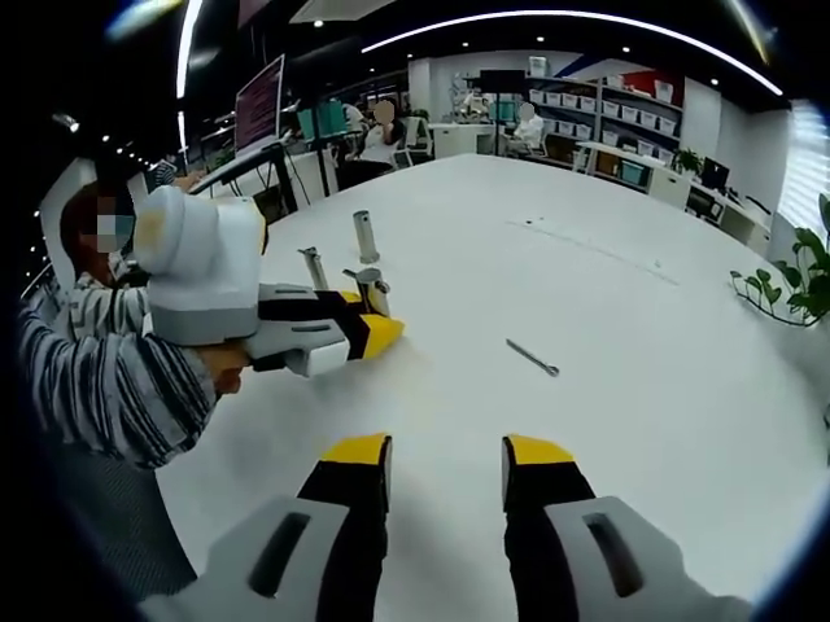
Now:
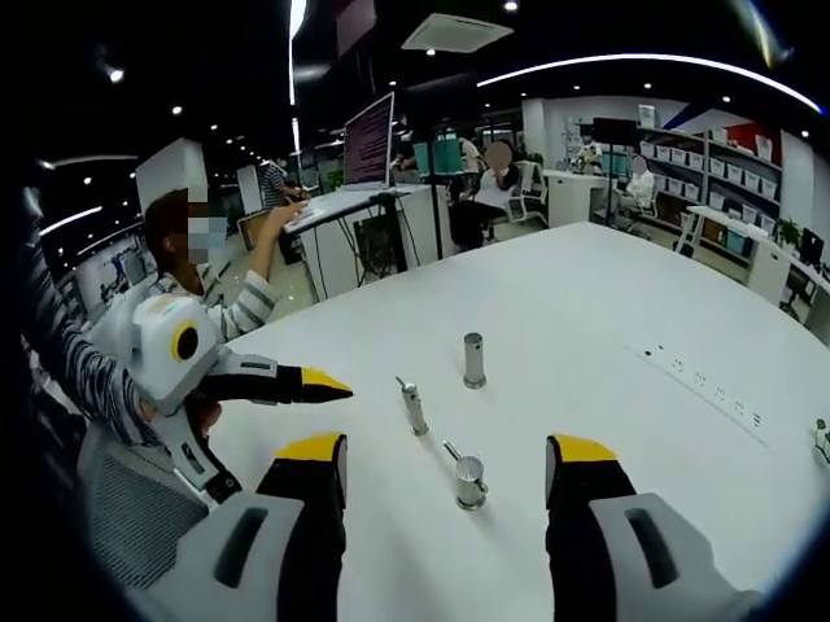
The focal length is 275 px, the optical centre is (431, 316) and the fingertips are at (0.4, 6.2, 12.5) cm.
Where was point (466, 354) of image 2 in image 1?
[358, 237]
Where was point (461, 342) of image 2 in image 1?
[351, 225]
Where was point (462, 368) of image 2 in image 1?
[357, 252]
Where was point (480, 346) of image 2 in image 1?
[368, 218]
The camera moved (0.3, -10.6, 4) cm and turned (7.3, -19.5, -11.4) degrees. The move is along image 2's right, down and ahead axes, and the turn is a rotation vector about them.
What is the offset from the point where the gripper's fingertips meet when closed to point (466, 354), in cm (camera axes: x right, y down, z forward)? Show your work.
Same point in image 1: (358, 237)
Lens distortion: too large to triangulate
Depth ≈ 29.1 cm
Right of the camera = (x - centre x) * depth / focal length = (466 - 431) * 29.1 / 275 = 3.7 cm
Down from the camera = (y - centre y) * depth / focal length = (354 - 316) * 29.1 / 275 = 4.0 cm
From the fingertips = (right, down, depth) - fingertips = (3.7, 4.0, 29.1) - (0.4, 6.2, 12.5) = (3.3, -2.2, 16.6) cm
Would the fingertips close on that exact spot? no
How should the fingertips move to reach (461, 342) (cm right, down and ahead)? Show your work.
Same point in image 1: (351, 225)
Lens distortion: too large to triangulate
Depth ≈ 37.8 cm
Right of the camera = (x - centre x) * depth / focal length = (461 - 431) * 37.8 / 275 = 4.1 cm
Down from the camera = (y - centre y) * depth / focal length = (342 - 316) * 37.8 / 275 = 3.6 cm
From the fingertips = (right, down, depth) - fingertips = (4.1, 3.6, 37.8) - (0.4, 6.2, 12.5) = (3.7, -2.6, 25.3) cm
Would the fingertips close on that exact spot? no
